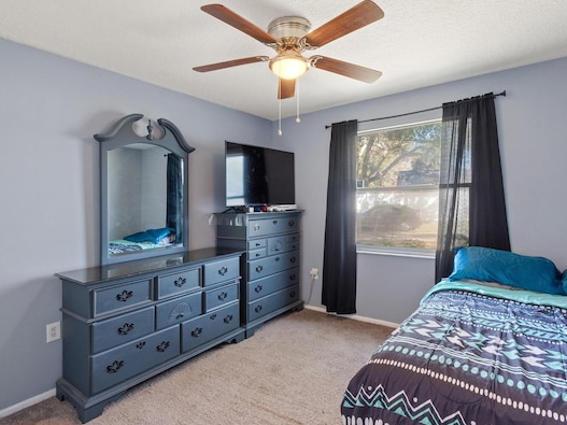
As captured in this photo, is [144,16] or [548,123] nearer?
[144,16]

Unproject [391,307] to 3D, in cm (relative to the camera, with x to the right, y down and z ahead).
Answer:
(116, 102, 320)

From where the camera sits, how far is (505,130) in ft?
8.42

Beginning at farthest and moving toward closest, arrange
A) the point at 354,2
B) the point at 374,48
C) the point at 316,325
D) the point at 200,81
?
the point at 316,325, the point at 200,81, the point at 374,48, the point at 354,2

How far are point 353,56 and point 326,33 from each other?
2.74ft

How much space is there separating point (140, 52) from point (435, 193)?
2.91 metres

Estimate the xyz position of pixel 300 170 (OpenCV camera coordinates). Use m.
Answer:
(0.23, -0.54, 3.86)

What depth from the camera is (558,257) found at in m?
2.36

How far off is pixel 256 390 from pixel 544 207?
8.90ft

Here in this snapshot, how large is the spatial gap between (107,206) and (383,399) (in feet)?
7.85

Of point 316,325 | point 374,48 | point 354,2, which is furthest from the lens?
point 316,325

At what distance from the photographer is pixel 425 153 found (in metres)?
3.06

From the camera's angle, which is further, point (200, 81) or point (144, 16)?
point (200, 81)

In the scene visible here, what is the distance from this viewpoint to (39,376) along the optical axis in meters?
2.14

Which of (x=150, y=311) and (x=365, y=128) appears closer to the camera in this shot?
(x=150, y=311)

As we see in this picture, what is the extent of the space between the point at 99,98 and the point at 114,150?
0.42 metres

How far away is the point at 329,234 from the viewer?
3522 millimetres

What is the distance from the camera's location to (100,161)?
245 centimetres

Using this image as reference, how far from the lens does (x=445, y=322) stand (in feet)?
5.29

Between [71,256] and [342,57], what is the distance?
102 inches

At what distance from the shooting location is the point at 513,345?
4.45ft

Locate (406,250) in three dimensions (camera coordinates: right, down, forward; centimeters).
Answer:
(132, 40, 318)

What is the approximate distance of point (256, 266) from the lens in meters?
3.18
